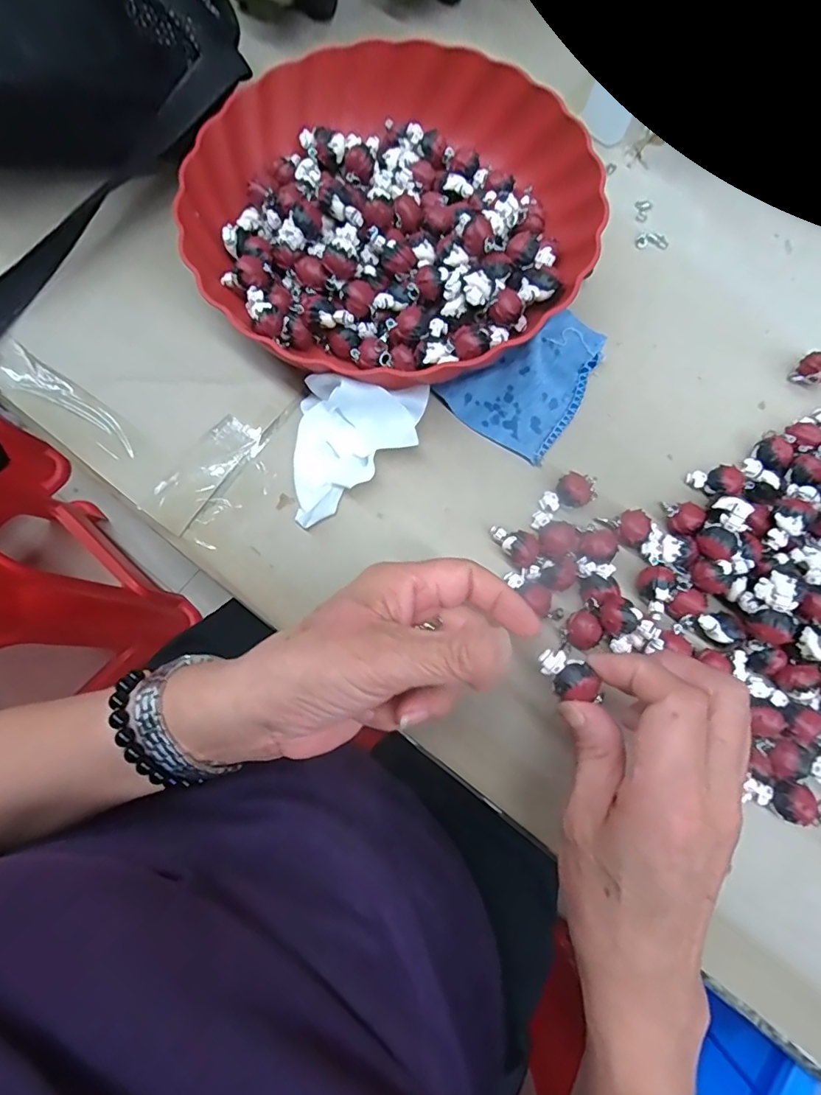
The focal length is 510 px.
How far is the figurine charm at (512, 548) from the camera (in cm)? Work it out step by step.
Opposite edges: (492, 539), (538, 539)
Physical size ≈ 2.6 cm
Size in pixels = 538 − 492 = 46 px
Depth = focal length × physical size / size in pixels = 510 × 2.6 / 46 = 28.8 cm
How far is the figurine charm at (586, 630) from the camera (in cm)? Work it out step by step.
Opposite edges: (584, 609), (584, 651)
Physical size ≈ 2.3 cm
Size in pixels = 651 − 609 = 42 px
Depth = focal length × physical size / size in pixels = 510 × 2.3 / 42 = 27.9 cm
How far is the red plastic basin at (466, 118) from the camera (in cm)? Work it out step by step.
Opposite edges: (173, 213), (609, 213)
Physical size ≈ 27.5 cm
Size in pixels = 609 − 173 = 436 px
Depth = focal length × physical size / size in pixels = 510 × 27.5 / 436 = 32.2 cm
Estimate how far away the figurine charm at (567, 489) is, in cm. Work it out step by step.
Opposite edges: (543, 494), (595, 494)
Physical size ≈ 3.0 cm
Size in pixels = 595 − 543 = 52 px
Depth = focal length × physical size / size in pixels = 510 × 3.0 / 52 = 29.4 cm
